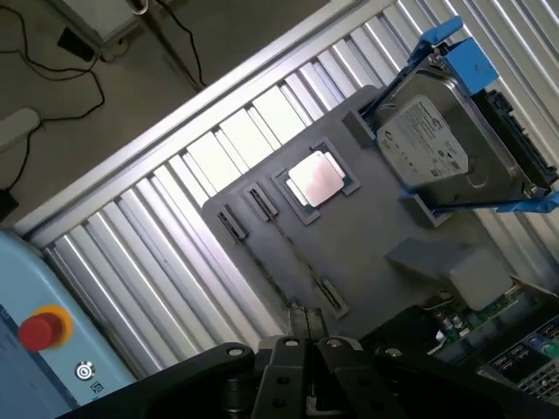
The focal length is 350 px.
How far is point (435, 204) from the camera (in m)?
0.297
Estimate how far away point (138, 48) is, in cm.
119.2
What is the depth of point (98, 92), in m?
1.195
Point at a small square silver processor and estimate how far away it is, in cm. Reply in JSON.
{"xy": [314, 179], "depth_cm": 31.9}
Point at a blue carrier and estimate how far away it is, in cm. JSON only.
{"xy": [437, 148], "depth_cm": 23.6}
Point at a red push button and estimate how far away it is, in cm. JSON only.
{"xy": [39, 330], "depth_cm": 28.2}
